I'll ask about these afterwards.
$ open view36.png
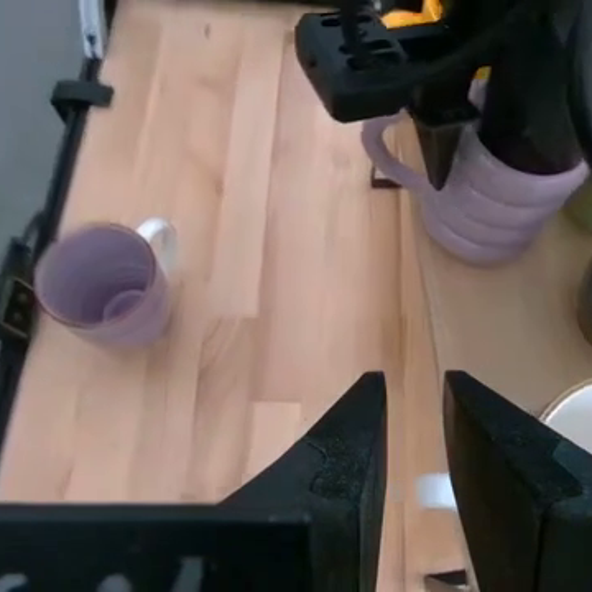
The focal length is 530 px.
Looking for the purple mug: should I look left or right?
left
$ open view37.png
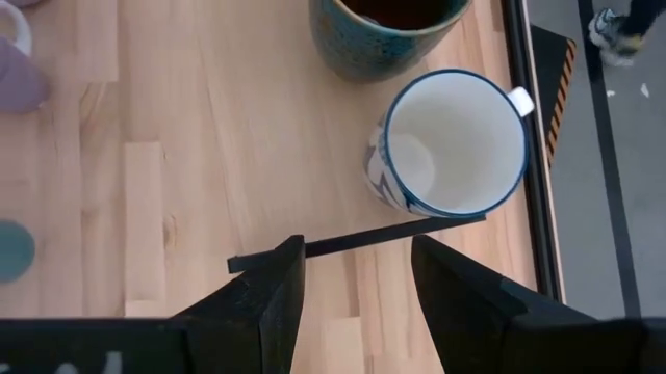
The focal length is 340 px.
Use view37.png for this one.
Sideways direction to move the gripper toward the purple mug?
left
